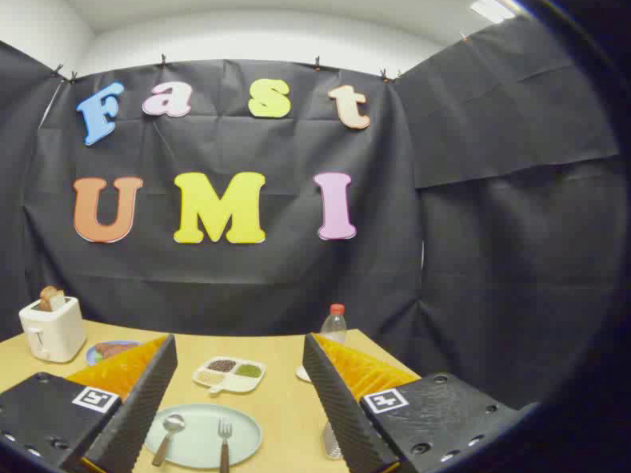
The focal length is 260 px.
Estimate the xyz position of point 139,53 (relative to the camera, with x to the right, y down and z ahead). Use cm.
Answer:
(-85.4, -115.8, 78.3)

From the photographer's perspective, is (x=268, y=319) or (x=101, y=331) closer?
(x=101, y=331)

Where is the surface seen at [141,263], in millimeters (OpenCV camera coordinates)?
(-646, 127, 811)

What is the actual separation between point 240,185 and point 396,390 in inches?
39.48

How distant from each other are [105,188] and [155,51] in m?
0.948

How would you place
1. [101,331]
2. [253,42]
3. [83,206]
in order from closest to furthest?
[101,331]
[83,206]
[253,42]

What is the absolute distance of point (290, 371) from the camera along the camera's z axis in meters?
0.596

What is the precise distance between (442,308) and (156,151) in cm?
141.9

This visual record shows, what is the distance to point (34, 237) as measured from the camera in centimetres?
57.8

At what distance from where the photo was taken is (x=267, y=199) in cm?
101.3

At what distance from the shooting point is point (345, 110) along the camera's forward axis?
44.24 inches

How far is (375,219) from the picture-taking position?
1128 millimetres

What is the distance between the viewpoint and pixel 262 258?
0.991m

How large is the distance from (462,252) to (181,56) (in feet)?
5.521

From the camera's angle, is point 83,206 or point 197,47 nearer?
point 83,206

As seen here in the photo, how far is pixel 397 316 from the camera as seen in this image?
44.11 inches

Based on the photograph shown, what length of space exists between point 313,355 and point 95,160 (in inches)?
45.83

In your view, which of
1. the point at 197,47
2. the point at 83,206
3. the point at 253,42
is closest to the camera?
the point at 83,206

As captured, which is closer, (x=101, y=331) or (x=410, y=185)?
(x=101, y=331)

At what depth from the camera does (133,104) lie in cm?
79.2

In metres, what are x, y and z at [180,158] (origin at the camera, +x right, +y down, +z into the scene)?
(-0.525, -0.362, 0.882)

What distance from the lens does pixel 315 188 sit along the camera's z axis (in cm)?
107.7

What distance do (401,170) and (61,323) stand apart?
1390 millimetres
